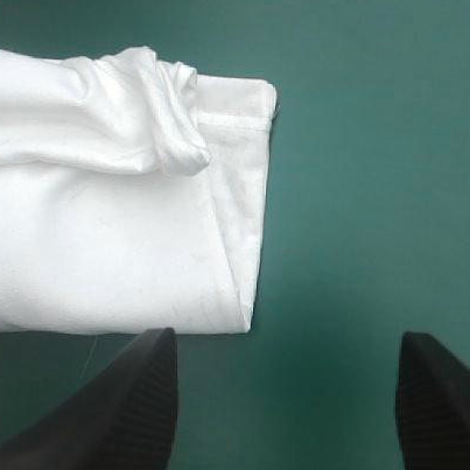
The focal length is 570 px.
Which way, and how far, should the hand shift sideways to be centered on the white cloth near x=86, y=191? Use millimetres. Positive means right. -94
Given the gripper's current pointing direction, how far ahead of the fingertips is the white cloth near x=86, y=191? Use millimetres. 160
